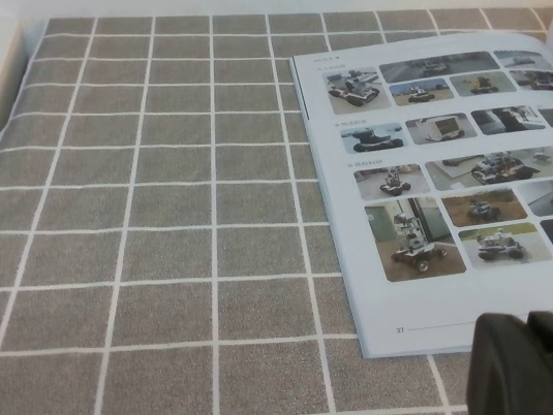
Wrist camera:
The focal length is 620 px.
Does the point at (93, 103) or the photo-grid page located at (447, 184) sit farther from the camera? the point at (93, 103)
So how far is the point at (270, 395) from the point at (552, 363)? 190 mm
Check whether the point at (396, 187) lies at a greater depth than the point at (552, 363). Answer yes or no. yes
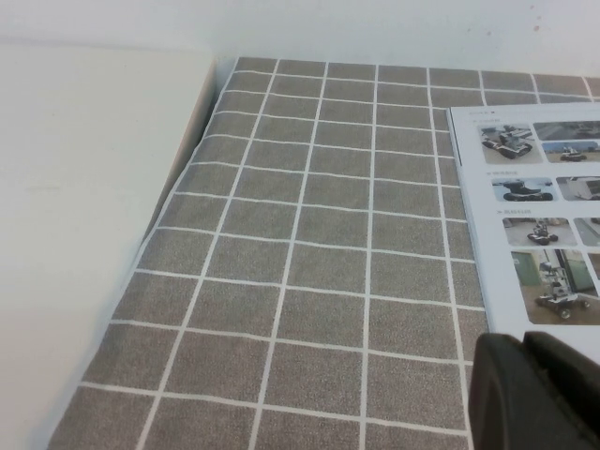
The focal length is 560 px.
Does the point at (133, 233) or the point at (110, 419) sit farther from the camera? the point at (133, 233)
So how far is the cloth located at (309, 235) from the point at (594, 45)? 367 mm
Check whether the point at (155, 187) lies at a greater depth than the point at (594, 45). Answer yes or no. no
